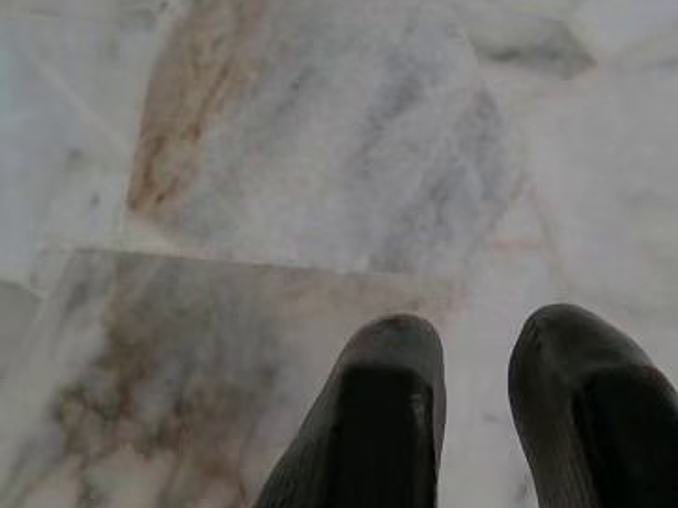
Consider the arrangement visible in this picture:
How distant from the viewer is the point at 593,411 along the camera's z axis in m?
0.068

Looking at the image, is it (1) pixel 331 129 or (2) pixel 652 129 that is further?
(1) pixel 331 129

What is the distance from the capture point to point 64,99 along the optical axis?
95.1 centimetres

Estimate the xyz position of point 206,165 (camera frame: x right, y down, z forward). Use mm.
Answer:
(-143, -96, 863)

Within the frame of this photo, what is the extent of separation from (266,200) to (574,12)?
371mm

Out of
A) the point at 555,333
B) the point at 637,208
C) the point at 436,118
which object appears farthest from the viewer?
the point at 436,118

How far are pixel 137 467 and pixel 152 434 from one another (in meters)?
0.038

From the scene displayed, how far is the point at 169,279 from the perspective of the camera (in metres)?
0.849

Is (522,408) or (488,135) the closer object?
(522,408)

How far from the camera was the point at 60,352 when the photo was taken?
2.892 ft

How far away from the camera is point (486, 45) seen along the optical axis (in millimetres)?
781

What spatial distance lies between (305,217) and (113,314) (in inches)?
9.61

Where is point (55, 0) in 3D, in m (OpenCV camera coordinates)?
(-0.342, -0.307, 0.985)

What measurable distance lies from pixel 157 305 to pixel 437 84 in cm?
37.9

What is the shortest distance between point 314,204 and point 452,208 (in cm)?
14.7

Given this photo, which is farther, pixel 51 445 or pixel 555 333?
pixel 51 445

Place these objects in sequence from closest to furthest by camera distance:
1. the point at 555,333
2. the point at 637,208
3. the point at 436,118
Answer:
the point at 555,333 < the point at 637,208 < the point at 436,118

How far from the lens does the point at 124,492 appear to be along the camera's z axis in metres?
0.816

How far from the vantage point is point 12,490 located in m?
0.872

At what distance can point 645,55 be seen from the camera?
722 millimetres

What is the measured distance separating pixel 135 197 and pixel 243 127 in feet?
0.483

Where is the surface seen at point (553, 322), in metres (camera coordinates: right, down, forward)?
(0.026, 0.008, 0.089)

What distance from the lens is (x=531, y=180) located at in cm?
73.1
